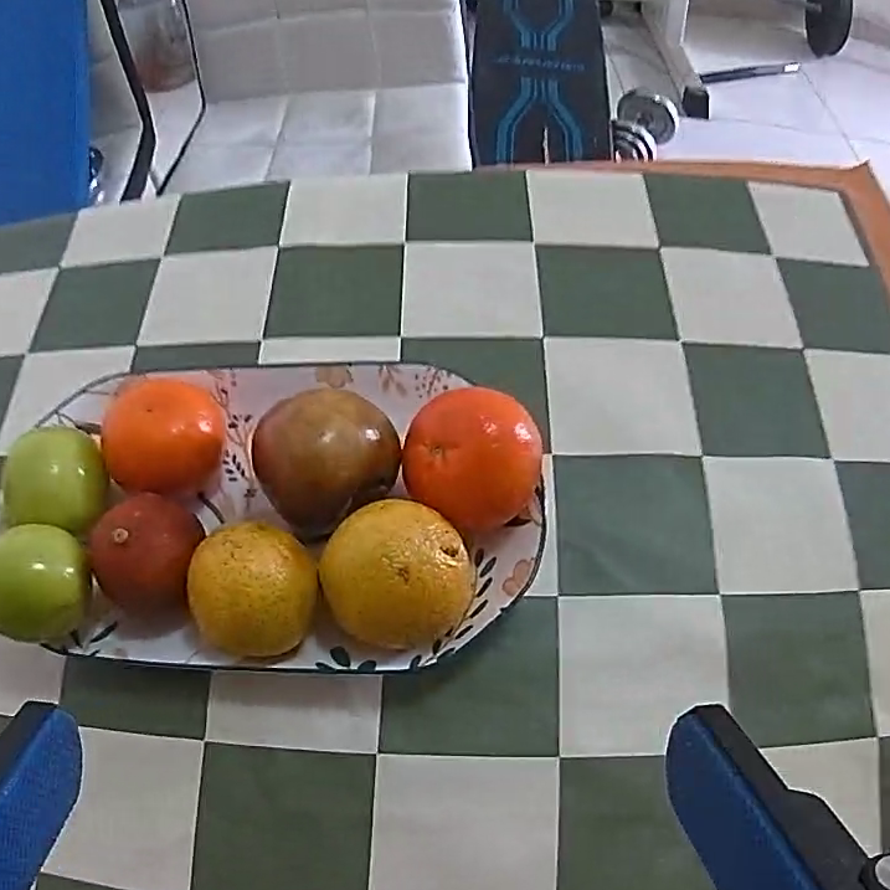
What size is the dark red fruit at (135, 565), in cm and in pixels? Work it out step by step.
Real size ≈ 5.1 cm
Opposite edges: (123, 608), (157, 496)
Size in the image = √((157 - 123)² + (608 - 496)²) = 117 px
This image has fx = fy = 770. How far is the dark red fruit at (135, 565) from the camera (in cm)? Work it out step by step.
Depth = focal length × real size / size in the image = 770 × 5.1 / 117 = 33.6 cm
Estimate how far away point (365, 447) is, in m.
0.327
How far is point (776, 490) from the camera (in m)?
0.358
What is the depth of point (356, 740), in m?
0.328
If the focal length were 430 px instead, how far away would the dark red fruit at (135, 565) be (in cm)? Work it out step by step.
Depth = focal length × real size / size in the image = 430 × 5.1 / 117 = 18.7 cm
